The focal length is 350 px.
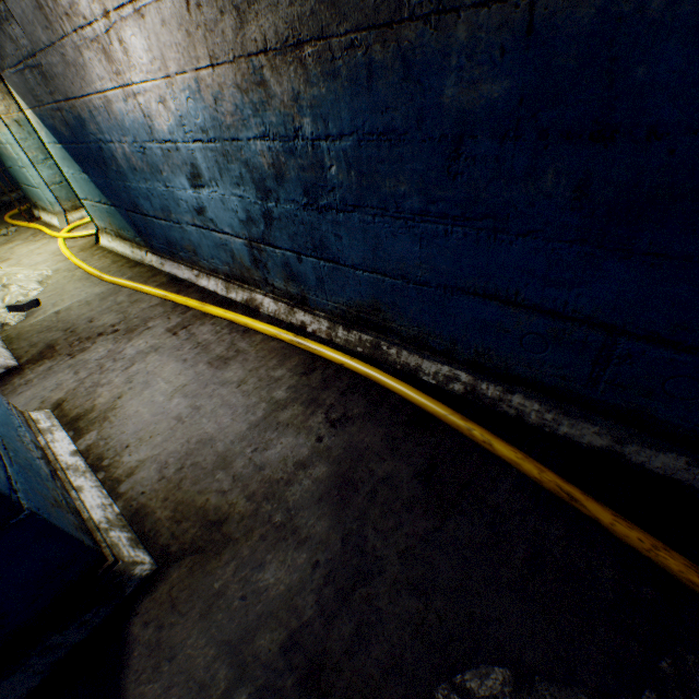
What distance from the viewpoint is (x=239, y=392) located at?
2.27 meters

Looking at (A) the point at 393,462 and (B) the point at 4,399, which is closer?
(A) the point at 393,462

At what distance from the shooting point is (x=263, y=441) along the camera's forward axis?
1.94m

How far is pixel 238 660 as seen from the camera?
1.24 m

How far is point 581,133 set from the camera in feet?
3.38

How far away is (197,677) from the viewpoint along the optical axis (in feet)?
4.01

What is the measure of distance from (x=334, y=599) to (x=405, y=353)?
128 centimetres

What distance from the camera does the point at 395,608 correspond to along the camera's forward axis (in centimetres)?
128

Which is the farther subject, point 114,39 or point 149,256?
point 149,256

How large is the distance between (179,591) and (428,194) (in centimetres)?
193

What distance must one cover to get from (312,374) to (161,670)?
1498 millimetres

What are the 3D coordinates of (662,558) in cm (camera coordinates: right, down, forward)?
(110, 73, 122)

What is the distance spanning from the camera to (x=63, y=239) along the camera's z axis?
533cm

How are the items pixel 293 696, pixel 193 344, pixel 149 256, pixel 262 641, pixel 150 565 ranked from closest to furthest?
pixel 293 696 < pixel 262 641 < pixel 150 565 < pixel 193 344 < pixel 149 256

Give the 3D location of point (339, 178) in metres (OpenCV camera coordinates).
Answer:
(-0.05, -0.83, 1.70)

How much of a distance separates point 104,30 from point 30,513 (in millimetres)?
2770

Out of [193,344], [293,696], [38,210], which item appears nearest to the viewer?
[293,696]

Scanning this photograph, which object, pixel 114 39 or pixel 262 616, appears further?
pixel 114 39

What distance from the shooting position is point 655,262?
3.61 ft

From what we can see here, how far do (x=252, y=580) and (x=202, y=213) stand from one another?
253cm

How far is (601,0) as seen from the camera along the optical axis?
860 millimetres

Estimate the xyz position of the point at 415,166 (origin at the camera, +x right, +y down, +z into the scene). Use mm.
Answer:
(267, -740, 1414)

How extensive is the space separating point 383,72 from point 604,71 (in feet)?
2.33
